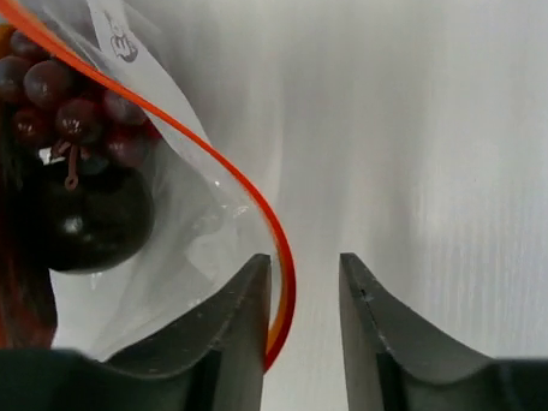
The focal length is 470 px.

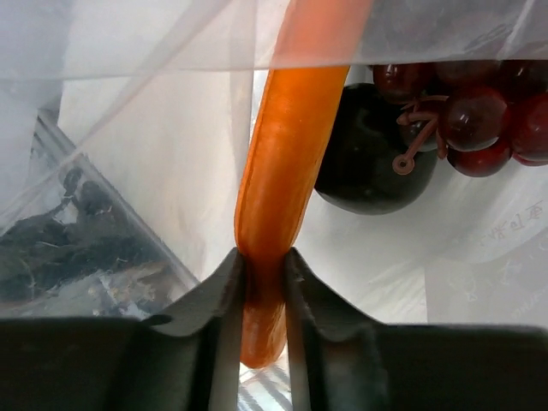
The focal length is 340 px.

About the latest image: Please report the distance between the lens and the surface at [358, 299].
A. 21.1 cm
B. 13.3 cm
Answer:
A.
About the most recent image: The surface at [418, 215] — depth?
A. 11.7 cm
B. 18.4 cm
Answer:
B.
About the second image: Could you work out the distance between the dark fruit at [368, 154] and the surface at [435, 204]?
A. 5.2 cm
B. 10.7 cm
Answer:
A.
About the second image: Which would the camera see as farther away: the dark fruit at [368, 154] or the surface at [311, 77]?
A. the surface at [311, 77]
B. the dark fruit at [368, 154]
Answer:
B.
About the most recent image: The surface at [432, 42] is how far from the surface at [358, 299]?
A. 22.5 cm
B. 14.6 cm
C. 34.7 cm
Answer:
B.
